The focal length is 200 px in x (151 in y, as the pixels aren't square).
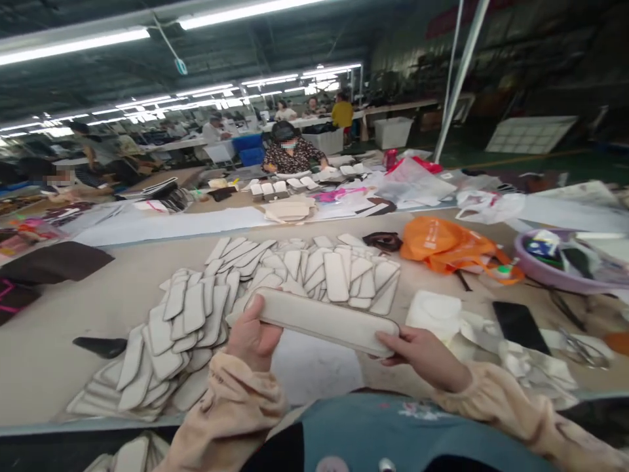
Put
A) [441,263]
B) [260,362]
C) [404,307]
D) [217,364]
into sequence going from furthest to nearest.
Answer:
[441,263] → [404,307] → [260,362] → [217,364]

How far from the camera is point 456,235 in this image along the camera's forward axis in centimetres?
78.4

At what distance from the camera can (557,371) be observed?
47.0 cm

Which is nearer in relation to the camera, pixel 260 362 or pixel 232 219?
pixel 260 362

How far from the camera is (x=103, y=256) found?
112.5cm

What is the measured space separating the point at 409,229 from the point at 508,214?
53.9cm

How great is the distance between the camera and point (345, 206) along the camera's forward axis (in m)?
1.201

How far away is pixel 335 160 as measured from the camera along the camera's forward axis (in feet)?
7.672

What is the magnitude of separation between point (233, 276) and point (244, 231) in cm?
45.3

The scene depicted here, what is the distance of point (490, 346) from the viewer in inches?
20.02

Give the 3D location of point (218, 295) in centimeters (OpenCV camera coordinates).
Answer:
(-33.1, 27.4, 67.6)

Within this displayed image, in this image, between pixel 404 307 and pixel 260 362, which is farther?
pixel 404 307

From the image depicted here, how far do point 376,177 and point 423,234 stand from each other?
886 millimetres

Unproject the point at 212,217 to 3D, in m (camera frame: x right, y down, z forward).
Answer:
(-0.686, -0.165, 1.347)

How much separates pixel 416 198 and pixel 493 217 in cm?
37.6

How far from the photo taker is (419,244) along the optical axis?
769 millimetres

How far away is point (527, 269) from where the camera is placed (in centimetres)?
65.6

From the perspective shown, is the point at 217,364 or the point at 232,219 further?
the point at 232,219

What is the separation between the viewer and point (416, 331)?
0.297m

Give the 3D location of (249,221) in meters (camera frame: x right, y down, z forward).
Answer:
(-0.391, -0.116, 1.214)

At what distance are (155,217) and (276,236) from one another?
1.112m

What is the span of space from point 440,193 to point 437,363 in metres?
1.233

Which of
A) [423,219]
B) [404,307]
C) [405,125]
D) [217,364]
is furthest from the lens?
[405,125]
